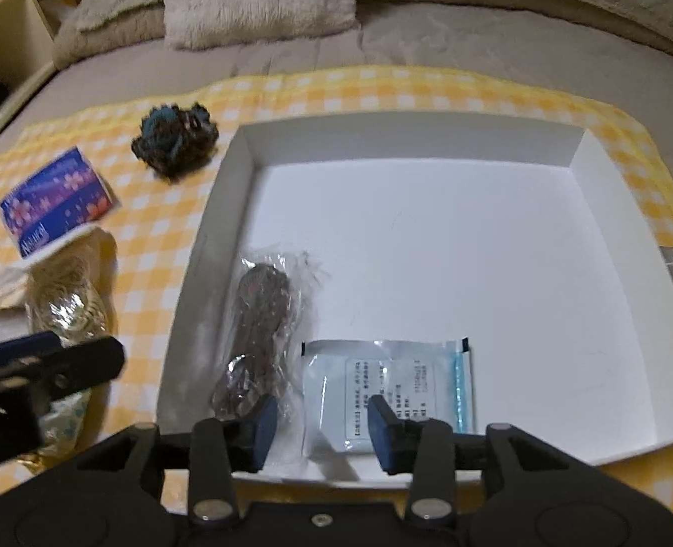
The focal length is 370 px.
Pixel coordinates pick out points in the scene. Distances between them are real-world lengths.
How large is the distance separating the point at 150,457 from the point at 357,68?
47.2 cm

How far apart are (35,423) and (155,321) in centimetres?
19.5

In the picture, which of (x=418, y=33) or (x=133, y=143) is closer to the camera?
(x=133, y=143)

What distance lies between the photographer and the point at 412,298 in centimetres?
24.6

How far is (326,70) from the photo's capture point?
0.44 m

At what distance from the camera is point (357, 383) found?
207mm

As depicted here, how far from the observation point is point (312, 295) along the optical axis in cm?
25.3

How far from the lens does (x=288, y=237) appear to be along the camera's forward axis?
0.938 feet

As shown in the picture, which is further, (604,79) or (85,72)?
(85,72)

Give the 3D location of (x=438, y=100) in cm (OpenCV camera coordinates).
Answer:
(11.3, -19.4, 37.4)

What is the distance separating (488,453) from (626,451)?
19.5cm

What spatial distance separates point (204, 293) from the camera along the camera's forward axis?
0.24 m

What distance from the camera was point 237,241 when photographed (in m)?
0.29

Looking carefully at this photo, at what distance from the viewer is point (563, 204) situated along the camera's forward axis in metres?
0.28

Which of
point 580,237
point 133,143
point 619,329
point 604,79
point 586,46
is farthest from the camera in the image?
point 586,46

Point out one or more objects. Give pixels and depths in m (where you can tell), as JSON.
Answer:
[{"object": "purple tissue pack", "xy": [55, 203], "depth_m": 0.292}, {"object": "flat white-blue packet", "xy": [393, 389]}, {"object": "white box", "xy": [628, 203], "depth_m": 0.226}]

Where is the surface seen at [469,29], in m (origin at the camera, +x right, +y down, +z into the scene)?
(0.230, -0.429, 0.515)

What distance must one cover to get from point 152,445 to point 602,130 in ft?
1.66
